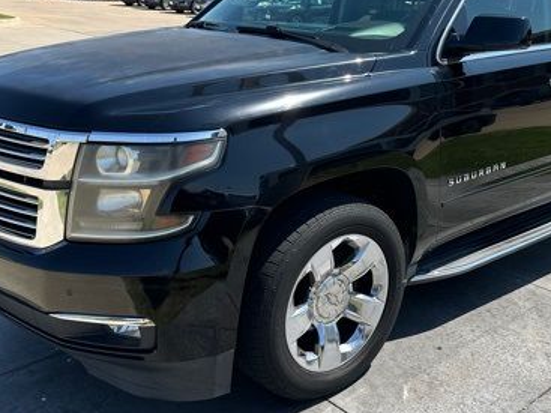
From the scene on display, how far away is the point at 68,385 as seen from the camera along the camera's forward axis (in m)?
3.32

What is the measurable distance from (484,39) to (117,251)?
183 cm

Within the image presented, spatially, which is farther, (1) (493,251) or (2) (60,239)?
(1) (493,251)

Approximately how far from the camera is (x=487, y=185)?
3.55 m

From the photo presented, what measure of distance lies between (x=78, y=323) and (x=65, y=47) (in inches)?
57.1

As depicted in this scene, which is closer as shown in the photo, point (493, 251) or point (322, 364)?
point (322, 364)

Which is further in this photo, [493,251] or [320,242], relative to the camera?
[493,251]

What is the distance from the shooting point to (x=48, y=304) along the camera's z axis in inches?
103

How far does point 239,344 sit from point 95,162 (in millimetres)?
861

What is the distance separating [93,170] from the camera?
2488mm

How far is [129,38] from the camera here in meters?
3.75

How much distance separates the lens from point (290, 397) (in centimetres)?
301

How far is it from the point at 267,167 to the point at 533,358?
1762 millimetres

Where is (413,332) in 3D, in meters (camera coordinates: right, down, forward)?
(0.71, 0.65, 3.74)

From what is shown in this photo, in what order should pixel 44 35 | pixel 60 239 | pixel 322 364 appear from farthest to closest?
pixel 44 35, pixel 322 364, pixel 60 239

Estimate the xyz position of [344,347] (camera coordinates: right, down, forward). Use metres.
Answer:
(0.30, 0.60, 3.15)

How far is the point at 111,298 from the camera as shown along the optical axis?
8.25ft

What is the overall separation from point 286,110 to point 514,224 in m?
1.84

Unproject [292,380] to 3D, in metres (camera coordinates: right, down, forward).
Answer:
(0.07, 0.69, 2.93)

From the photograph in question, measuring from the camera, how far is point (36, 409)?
10.3 ft

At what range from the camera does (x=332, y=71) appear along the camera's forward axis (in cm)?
293

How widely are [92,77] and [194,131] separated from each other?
0.56m

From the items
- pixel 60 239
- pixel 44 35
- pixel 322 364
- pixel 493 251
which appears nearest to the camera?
pixel 60 239
